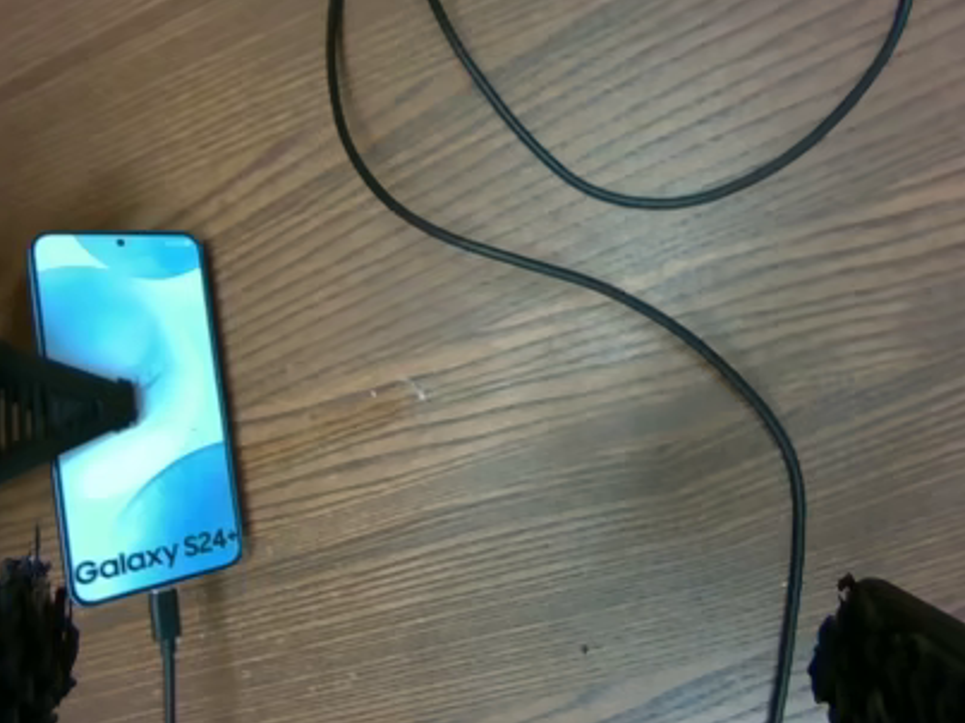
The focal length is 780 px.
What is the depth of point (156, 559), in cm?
34.3
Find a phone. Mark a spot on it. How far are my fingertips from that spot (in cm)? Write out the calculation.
Where the fingertips would meet: pixel (463, 617), depth: about 9.5 cm
Phone: pixel (118, 283), depth: about 35.9 cm
Ahead = object depth - fingertip depth = 35.9 - 9.5 = 26.4 cm
Right of the fingertips: about -16.0 cm
Down from the fingertips: about -5.7 cm
Distance = sqrt(ahead^2 + right^2 + down^2) = sqrt(26.4^2 + (-16.0)^2 + (-5.7)^2) = 31.4 cm
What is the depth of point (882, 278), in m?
0.317
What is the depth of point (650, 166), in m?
0.339
